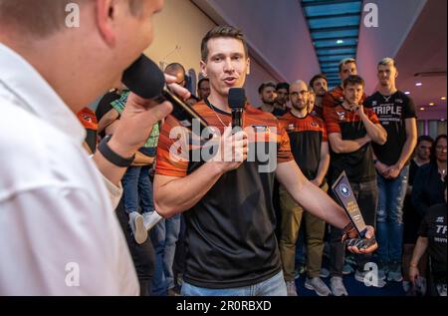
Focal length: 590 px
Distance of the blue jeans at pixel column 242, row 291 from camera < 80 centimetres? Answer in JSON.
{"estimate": false}

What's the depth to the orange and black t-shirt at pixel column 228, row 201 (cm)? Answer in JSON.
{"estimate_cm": 185}

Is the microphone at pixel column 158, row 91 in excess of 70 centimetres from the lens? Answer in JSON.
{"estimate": true}

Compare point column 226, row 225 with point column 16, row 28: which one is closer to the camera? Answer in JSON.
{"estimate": "point column 16, row 28"}

